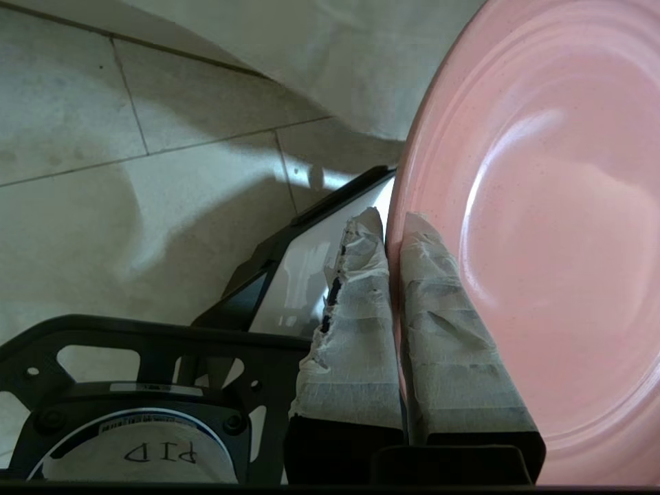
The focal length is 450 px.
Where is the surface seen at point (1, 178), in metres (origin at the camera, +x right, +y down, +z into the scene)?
(-0.407, -0.086, 0.572)

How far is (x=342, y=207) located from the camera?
481 mm

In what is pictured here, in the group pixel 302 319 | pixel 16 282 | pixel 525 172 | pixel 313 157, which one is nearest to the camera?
pixel 525 172

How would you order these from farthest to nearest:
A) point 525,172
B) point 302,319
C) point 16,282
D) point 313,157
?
point 313,157 → point 16,282 → point 302,319 → point 525,172

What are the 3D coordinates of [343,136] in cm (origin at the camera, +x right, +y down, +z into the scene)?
(2.3, -17.7, 71.6)

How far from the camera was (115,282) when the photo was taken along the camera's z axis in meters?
0.629

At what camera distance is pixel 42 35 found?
0.567 metres

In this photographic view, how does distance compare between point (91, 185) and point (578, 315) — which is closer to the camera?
point (578, 315)

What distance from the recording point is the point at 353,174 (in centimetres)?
73.0

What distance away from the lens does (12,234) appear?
0.582 metres

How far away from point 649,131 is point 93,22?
599mm

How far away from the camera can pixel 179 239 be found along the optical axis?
649 mm

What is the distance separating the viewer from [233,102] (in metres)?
0.653

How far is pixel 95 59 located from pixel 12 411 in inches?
18.72

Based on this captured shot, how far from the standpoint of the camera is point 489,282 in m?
0.164

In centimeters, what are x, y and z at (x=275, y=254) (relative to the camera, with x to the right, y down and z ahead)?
(-5.7, 0.8, 48.2)

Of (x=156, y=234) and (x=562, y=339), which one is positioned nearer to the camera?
(x=562, y=339)

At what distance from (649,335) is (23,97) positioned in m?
0.682

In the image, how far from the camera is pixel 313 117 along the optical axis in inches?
27.40

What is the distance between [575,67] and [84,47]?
0.617 metres

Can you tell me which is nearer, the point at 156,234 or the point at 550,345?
the point at 550,345

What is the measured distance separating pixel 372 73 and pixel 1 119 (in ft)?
1.545

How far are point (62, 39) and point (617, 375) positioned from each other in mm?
678
